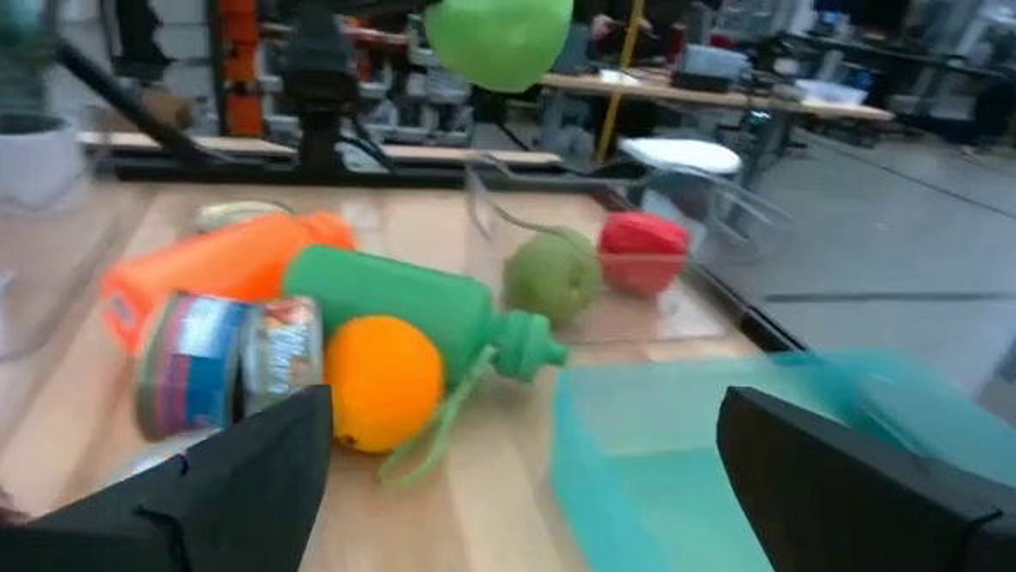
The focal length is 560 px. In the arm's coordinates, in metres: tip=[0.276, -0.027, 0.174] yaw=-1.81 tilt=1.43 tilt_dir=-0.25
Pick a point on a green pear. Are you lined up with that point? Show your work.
Green pear: at (553, 277)
Where the gripper would land if lowered straight down: below the image
Error right in the image: about 0.060 m
Error up in the image: about 0.290 m
Image right, in the arm's axes = (cos(yaw), sin(yaw)) = (cos(-1.81), sin(-1.81)) = (-0.237, -0.972)
Image up, in the arm's axes = (-sin(yaw), cos(yaw)) = (0.972, -0.237)
Move = error right * image right + error up * image up = 0.060 * (-0.237, -0.972) + 0.290 * (0.972, -0.237) = (0.268, -0.127) m
New position = tip + move = (0.276, -0.027) + (0.268, -0.127) = (0.544, -0.154) m
Distance to move = sqrt(0.268^2 + (-0.127)^2) = 0.297 m
Lined up (within 0.02 m)? 0.297 >= 0.02, so no
